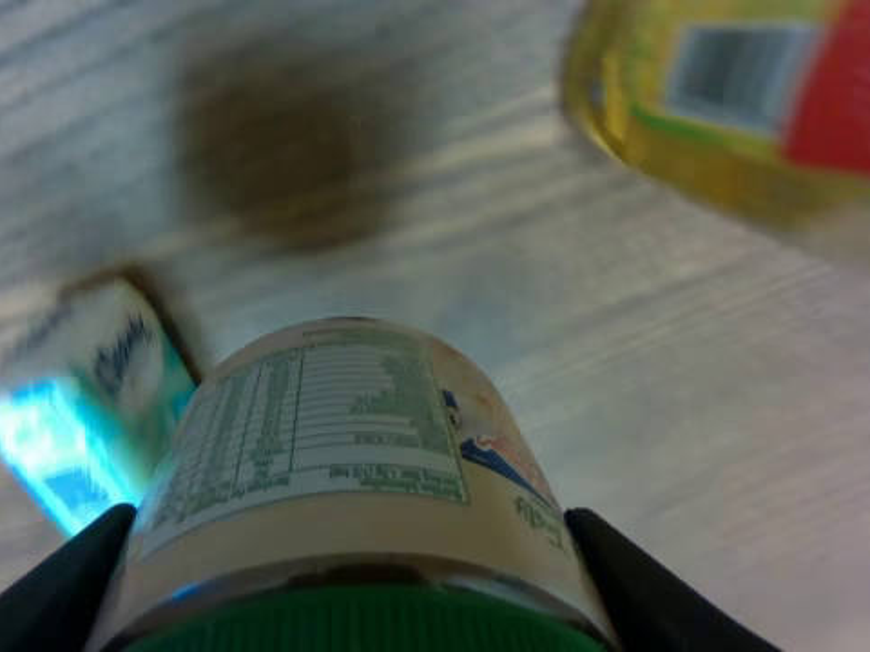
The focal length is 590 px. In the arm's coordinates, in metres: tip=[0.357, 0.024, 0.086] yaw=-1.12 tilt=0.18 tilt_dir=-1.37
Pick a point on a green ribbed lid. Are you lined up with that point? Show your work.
Green ribbed lid: pixel (368, 618)
Going straight down, the gripper lands at: (317, 303)
Offset right in the image ≈ -0.006 m, ignoring height (the point only appears right of the landing spot because of the viewpoint)
Offset up in the image ≈ 0.023 m, ignoring height (the point only appears below the landing spot because of the viewpoint)
Image right, in the arm's axes = (cos(yaw), sin(yaw)) = (cos(-1.12), sin(-1.12)) = (0.436, -0.900)
Image up, in the arm's axes = (-sin(yaw), cos(yaw)) = (0.900, 0.436)
Move = offset right · image right + offset up · image up = -0.006 · (0.436, -0.900) + 0.023 · (0.900, 0.436) = (0.018, 0.015) m
New position = tip + move = (0.357, 0.024) + (0.018, 0.015) = (0.375, 0.039) m
Length of the move = √(0.018² + 0.015²) = 0.023 m
Lined up (within 0.02 m)? 0.023 ≥ 0.02, so no
